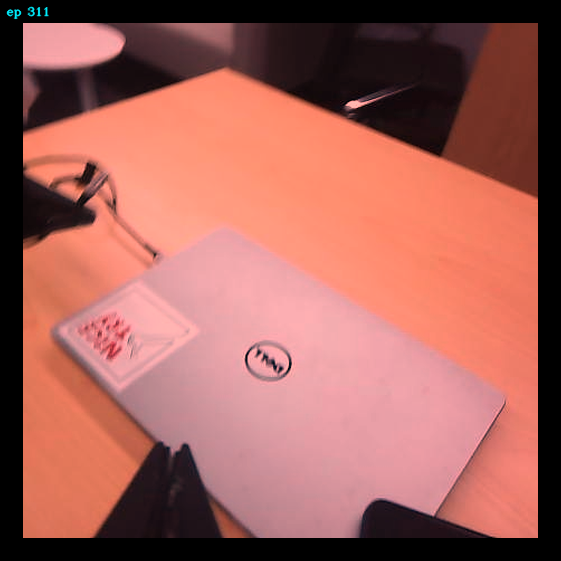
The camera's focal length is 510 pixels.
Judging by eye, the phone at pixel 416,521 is 328 millimetres from the camera.
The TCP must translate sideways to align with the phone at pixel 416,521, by 132 millimetres to the right.
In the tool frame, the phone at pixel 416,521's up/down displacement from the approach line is 228 millimetres down.
